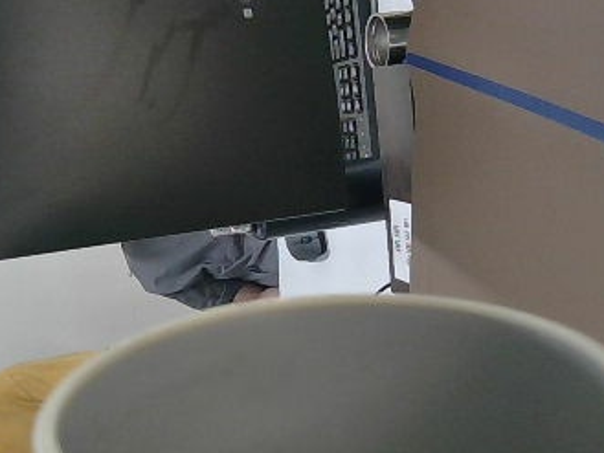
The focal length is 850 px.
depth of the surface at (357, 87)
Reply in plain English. The camera is 37.4 inches from the surface at (357, 87).
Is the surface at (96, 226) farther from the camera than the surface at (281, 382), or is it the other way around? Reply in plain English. The surface at (96, 226) is more distant.
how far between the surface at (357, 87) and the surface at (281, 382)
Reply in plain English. About 32.4 inches.
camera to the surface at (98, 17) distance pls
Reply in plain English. The surface at (98, 17) sits about 26.6 inches away.
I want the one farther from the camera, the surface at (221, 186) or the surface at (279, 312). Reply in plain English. Probably the surface at (221, 186).
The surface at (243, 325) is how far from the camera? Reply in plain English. Roughly 5.9 inches from the viewpoint.
